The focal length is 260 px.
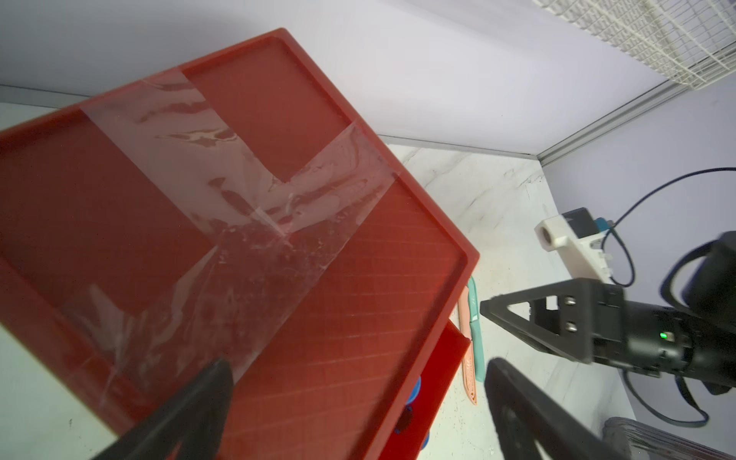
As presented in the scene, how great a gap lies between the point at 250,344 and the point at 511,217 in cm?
61.6

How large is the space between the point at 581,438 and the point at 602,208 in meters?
0.810

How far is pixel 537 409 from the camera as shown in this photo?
2.74 inches

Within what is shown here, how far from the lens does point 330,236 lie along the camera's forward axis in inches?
5.55

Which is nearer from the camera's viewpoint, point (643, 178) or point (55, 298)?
point (55, 298)

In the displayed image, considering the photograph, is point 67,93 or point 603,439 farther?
point 603,439

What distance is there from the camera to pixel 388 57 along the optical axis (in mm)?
355

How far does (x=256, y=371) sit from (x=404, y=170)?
0.137m

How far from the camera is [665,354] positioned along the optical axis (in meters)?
0.219

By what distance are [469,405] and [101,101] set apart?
19.99 inches

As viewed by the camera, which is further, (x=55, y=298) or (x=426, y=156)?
(x=426, y=156)

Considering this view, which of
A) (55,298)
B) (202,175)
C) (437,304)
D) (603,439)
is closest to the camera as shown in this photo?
(55,298)

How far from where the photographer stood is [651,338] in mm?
222

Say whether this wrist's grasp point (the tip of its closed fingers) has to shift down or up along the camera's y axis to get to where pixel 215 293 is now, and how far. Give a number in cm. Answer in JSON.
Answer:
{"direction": "up", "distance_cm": 2.4}

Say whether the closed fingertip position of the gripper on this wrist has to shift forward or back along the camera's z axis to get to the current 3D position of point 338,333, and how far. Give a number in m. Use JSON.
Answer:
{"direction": "forward", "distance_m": 0.034}

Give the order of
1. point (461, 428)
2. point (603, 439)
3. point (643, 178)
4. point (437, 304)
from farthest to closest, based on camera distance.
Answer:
point (643, 178) > point (603, 439) > point (461, 428) > point (437, 304)

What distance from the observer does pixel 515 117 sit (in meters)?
0.549

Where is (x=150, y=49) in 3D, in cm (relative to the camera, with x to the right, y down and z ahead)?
(-23.5, -18.5, 28.7)

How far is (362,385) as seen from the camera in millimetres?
128

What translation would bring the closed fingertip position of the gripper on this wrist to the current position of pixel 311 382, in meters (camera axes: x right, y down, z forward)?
(-0.023, 0.016, 0.023)

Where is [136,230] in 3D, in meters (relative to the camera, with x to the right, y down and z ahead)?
(-0.092, 0.001, 0.106)

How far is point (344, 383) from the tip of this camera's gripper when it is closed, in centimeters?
3.7

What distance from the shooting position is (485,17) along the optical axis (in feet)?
1.081

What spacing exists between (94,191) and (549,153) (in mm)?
906

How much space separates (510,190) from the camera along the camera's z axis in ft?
2.015

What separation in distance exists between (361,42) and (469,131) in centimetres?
33.5

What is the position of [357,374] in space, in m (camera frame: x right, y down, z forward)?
(-0.002, 0.068, 0.128)
